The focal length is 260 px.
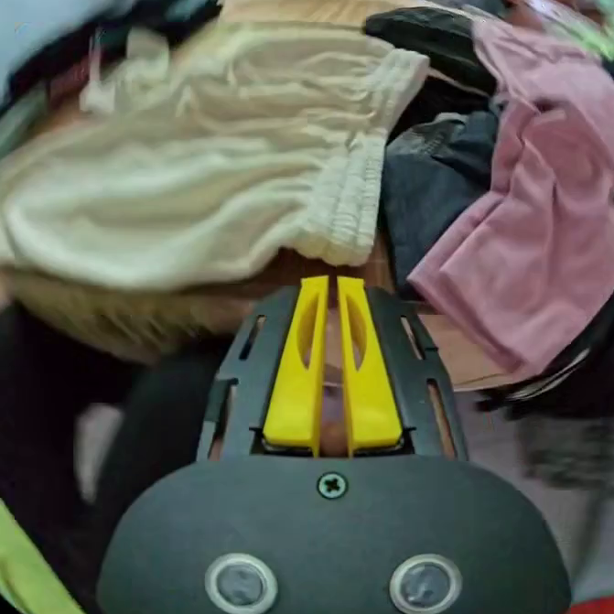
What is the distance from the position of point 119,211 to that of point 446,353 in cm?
46.8

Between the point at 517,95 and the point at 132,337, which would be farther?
the point at 132,337

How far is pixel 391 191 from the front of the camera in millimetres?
267

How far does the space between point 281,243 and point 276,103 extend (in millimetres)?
234

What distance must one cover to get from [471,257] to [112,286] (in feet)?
1.365

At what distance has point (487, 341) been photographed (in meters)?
0.223

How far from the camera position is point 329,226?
234 millimetres

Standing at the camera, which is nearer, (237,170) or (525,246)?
(525,246)

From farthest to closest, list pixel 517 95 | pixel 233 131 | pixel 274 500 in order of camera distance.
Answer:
pixel 233 131
pixel 517 95
pixel 274 500

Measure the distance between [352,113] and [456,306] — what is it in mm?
270

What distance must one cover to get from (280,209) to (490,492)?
25.9 centimetres

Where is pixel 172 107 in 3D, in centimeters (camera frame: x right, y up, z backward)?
(-23.9, 32.6, -32.8)

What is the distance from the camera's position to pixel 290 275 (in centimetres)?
26.7

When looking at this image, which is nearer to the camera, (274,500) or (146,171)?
(274,500)

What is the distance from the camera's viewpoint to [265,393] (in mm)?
73

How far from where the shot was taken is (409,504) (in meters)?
0.041

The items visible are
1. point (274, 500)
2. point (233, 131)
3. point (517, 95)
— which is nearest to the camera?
point (274, 500)

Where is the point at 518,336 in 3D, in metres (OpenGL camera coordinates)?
(0.210, -0.032, -0.203)

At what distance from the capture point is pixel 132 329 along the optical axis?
31.8 cm

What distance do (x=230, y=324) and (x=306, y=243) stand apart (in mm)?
127

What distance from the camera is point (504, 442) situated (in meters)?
0.707

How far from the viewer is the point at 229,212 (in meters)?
0.262

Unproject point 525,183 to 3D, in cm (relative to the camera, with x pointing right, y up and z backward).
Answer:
(22.1, 12.7, -18.4)
